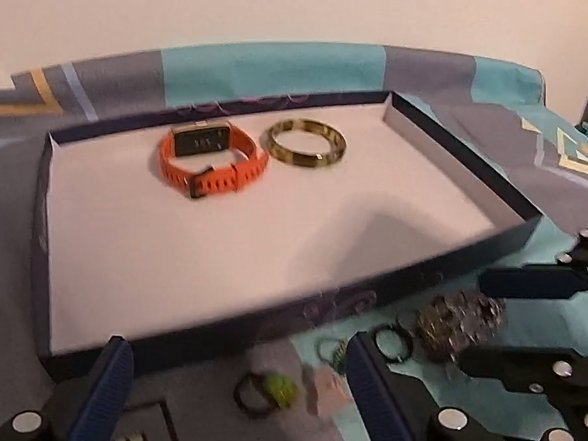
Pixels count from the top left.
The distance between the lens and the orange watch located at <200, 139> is 27.8 cm.
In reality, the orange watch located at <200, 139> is 6.9 cm wide.
